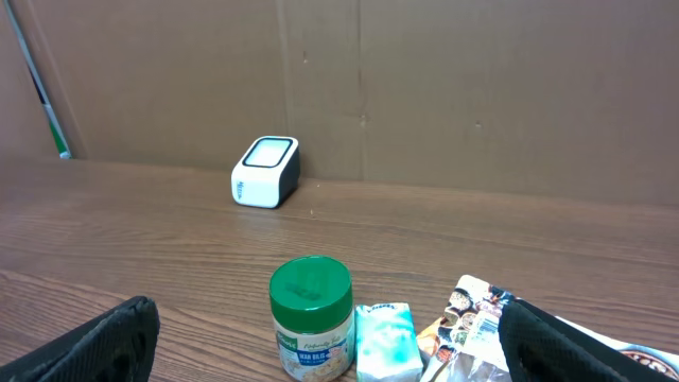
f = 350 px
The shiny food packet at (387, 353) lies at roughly 0.270 m from the camera.
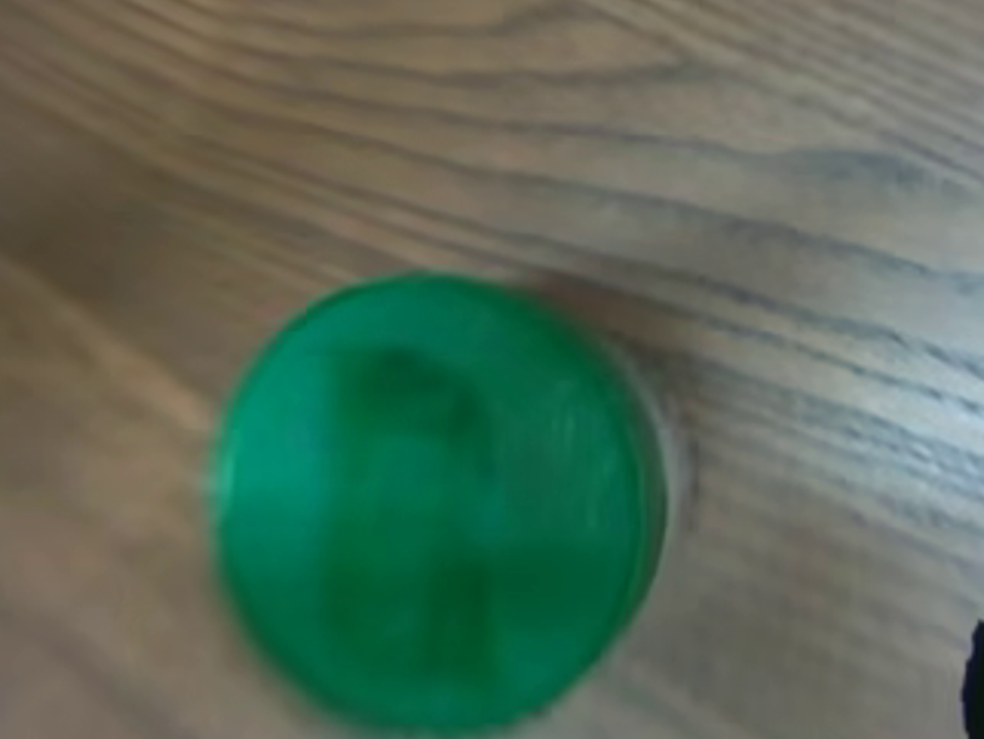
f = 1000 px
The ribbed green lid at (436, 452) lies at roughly 0.141 m from the camera.
